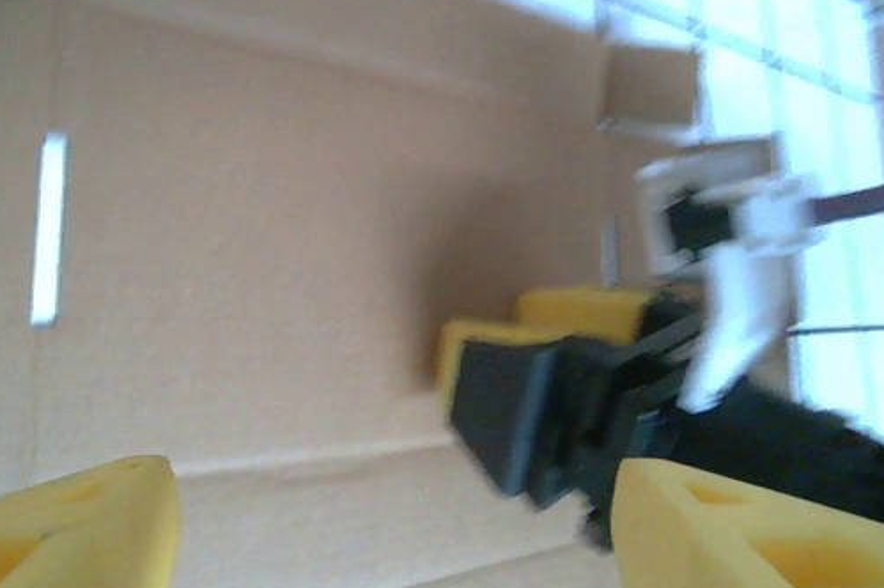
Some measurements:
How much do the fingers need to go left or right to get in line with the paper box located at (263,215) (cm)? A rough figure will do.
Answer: 5 cm left.
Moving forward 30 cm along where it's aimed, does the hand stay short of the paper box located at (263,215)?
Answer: No.
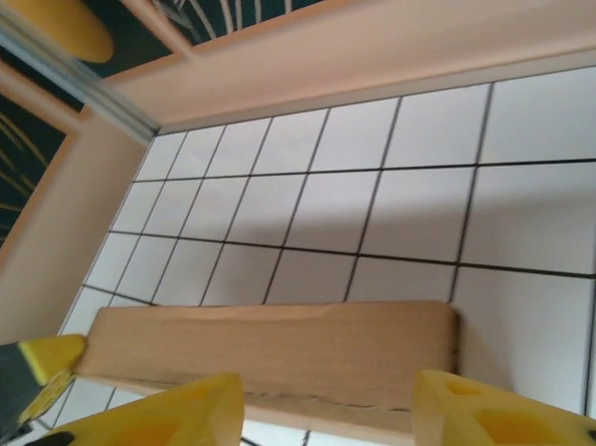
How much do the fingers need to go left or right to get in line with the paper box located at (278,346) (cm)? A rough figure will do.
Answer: 2 cm left.
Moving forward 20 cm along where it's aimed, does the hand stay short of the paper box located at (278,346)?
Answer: No.
